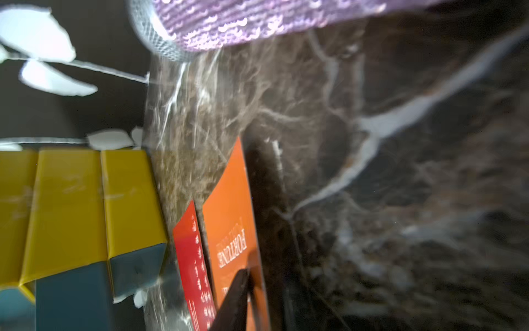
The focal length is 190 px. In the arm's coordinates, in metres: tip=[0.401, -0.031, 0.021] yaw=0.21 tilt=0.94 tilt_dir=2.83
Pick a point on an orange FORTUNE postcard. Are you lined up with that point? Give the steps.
Orange FORTUNE postcard: pixel (228, 223)
Spot straight below the gripper: (262, 276)
Offset right in the picture ≈ -0.034 m
Offset up in the picture ≈ 0.017 m
Picture right, in the arm's axes = (cos(yaw), sin(yaw)) = (cos(0.21), sin(0.21)) = (0.978, 0.208)
Picture up, in the arm's axes = (-sin(yaw), cos(yaw)) = (-0.208, 0.978)
Move = offset right × picture right + offset up × picture up = -0.034 × (0.978, 0.208) + 0.017 × (-0.208, 0.978) = (-0.037, 0.010) m
New position = tip + move = (0.401, -0.031) + (-0.037, 0.010) = (0.364, -0.021) m
Length of the move = √((-0.037)² + 0.010²) = 0.038 m
Lined up (within 0.02 m)? 0.038 ≥ 0.02, so no
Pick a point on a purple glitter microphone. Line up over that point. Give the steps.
Purple glitter microphone: pixel (258, 19)
Spot straight below the gripper: (262, 276)
Offset right in the picture ≈ 0.012 m, after correcting for the viewing angle (in raw pixels, the point is left of the landing spot)
Offset up in the picture ≈ 0.107 m
Picture right, in the arm's axes = (cos(yaw), sin(yaw)) = (cos(0.21), sin(0.21)) = (0.978, 0.208)
Picture up, in the arm's axes = (-sin(yaw), cos(yaw)) = (-0.208, 0.978)
Move = offset right × picture right + offset up × picture up = 0.012 × (0.978, 0.208) + 0.107 × (-0.208, 0.978) = (-0.011, 0.107) m
New position = tip + move = (0.401, -0.031) + (-0.011, 0.107) = (0.390, 0.076) m
Length of the move = √((-0.011)² + 0.107²) = 0.108 m
Already lined up (within 0.02 m)? 0.108 ≥ 0.02, so no
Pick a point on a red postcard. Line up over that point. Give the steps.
Red postcard: pixel (191, 258)
Spot straight below the gripper: (262, 276)
Offset right in the picture ≈ -0.143 m
Offset up in the picture ≈ -0.051 m, after correcting for the viewing angle (in raw pixels, the point is above the landing spot)
Picture right, in the arm's axes = (cos(yaw), sin(yaw)) = (cos(0.21), sin(0.21)) = (0.978, 0.208)
Picture up, in the arm's axes = (-sin(yaw), cos(yaw)) = (-0.208, 0.978)
Move = offset right × picture right + offset up × picture up = -0.143 × (0.978, 0.208) + (-0.051) × (-0.208, 0.978) = (-0.129, -0.080) m
New position = tip + move = (0.401, -0.031) + (-0.129, -0.080) = (0.272, -0.111) m
Length of the move = √((-0.129)² + (-0.080)²) = 0.152 m
Already lined up (within 0.02 m)? 0.152 ≥ 0.02, so no
